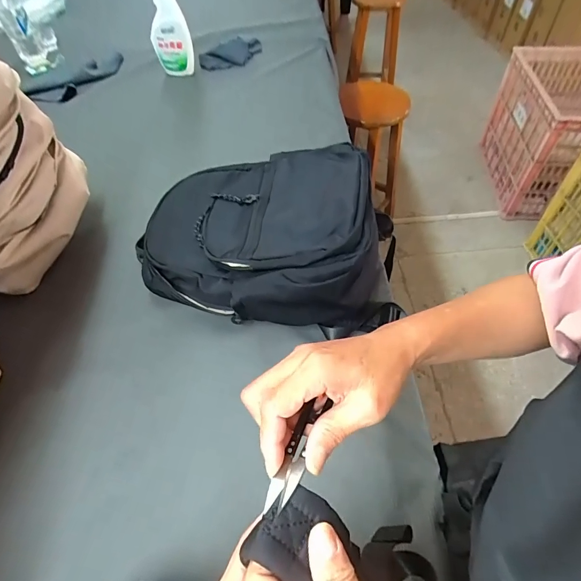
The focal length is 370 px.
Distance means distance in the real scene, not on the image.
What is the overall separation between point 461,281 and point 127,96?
143.6 centimetres

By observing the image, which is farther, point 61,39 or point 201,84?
point 61,39

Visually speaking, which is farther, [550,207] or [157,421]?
[550,207]

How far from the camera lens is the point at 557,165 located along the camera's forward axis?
1505 millimetres

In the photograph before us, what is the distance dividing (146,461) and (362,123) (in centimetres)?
120.7

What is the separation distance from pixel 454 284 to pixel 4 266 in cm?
152.5

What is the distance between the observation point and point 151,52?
1.192 meters

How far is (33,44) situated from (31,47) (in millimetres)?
13

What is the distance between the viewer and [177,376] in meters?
0.513

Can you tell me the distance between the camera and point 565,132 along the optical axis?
1.330 metres

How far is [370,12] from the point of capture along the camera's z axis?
5.899ft

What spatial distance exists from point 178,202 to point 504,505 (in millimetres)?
583

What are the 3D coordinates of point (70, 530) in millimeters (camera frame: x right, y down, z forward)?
(-254, 278, 428)

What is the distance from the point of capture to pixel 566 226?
1.394 m

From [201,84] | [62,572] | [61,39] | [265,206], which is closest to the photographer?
[62,572]

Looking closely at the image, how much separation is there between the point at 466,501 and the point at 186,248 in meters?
0.473

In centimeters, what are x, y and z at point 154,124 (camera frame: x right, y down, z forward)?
(-44.5, -54.2, 121.2)

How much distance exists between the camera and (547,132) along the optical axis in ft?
4.711

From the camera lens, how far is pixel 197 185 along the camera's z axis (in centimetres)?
66.0

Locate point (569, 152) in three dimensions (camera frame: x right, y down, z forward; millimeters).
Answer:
(1095, -543, 1457)

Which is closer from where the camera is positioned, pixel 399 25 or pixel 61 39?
pixel 61 39

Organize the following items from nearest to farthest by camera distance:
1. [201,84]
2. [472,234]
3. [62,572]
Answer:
[62,572] < [201,84] < [472,234]

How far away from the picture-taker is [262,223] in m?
0.555
